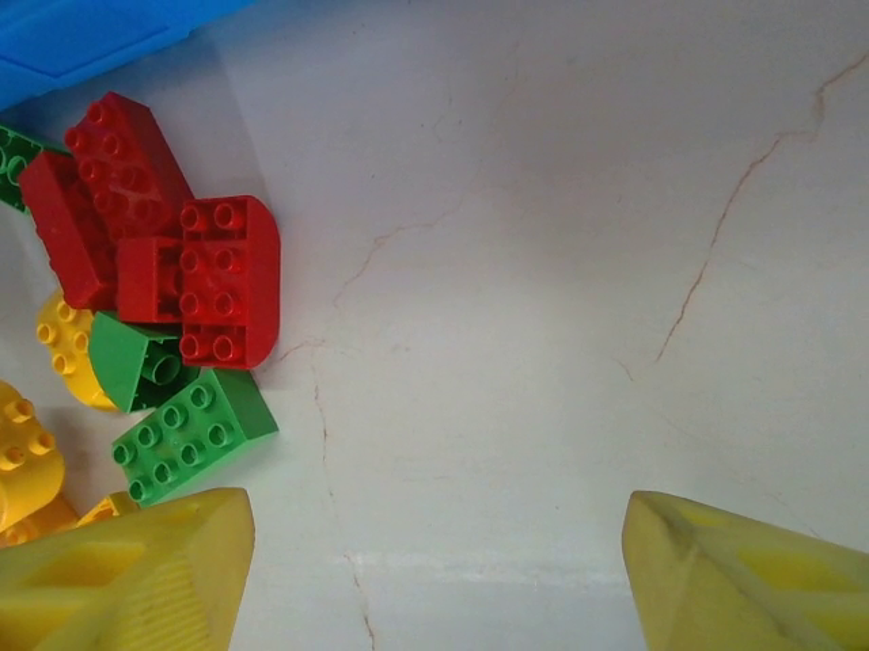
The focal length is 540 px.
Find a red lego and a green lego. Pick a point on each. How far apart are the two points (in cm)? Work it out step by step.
Red lego: pixel (71, 229), depth ≈ 20.7 cm
Green lego: pixel (219, 414), depth ≈ 19.8 cm
Offset in the image plane ≈ 9.4 cm
Depth offset = 20.7 - 19.8 = 0.9 cm
Distance = √(offset in the image plane² + depth offset²) = √(9.4² + 0.9²) = 9.4 cm
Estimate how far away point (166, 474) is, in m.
0.207
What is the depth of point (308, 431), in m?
0.207
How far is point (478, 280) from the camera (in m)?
0.183
